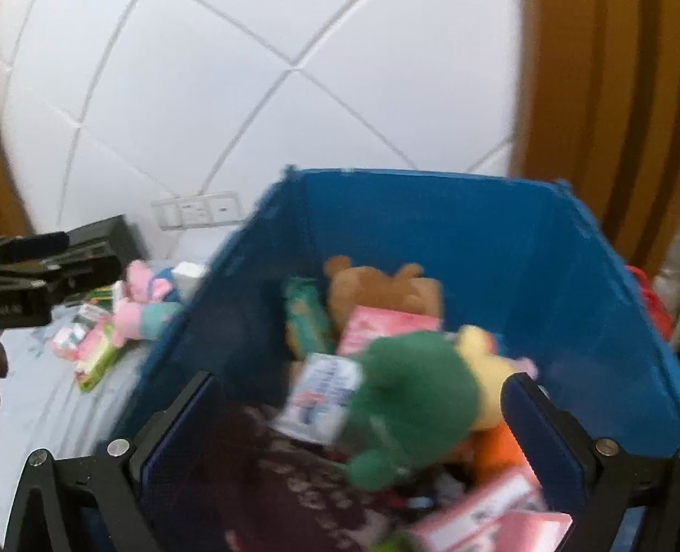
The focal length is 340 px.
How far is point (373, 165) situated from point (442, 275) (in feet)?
0.98

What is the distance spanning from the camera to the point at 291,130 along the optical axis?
648 mm

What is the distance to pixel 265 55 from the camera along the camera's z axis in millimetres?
549

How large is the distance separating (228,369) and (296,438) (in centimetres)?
9.1

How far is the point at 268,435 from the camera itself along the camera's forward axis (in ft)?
0.85

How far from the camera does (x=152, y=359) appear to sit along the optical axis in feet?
0.69

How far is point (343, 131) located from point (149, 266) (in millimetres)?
651

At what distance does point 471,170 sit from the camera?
669 mm

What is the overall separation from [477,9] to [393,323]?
0.59 m

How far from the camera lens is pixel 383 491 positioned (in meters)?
0.26

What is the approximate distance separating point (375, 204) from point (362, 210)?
2.3cm

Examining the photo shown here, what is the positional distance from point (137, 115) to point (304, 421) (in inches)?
29.76

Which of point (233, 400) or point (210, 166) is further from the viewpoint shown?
point (210, 166)

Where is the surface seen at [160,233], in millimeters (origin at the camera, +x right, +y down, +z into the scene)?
(-495, -115, 829)

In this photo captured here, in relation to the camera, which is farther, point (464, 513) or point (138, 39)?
point (138, 39)

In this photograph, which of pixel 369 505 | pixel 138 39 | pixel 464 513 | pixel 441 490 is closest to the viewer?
pixel 464 513

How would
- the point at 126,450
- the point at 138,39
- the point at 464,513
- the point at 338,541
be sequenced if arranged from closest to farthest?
the point at 126,450, the point at 338,541, the point at 464,513, the point at 138,39

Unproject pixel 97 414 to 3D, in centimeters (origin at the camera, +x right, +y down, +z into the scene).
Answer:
(-47.9, 26.7, 49.1)

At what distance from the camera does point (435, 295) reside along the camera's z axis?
1.509 feet

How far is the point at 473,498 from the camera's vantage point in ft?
0.73

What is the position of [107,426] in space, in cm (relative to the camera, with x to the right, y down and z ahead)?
(-44.0, 27.7, 47.3)

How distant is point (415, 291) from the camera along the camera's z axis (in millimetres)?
457
